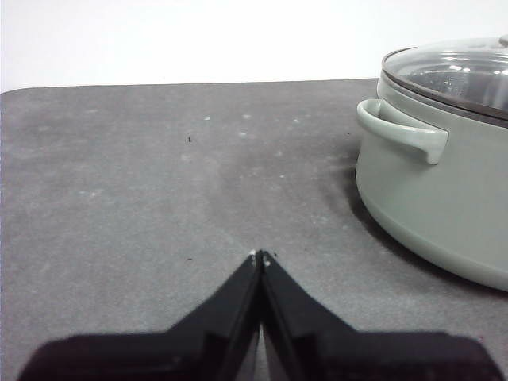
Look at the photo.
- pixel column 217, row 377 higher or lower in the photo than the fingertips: lower
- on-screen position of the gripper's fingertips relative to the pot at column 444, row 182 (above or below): below
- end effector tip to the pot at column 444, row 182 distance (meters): 0.17
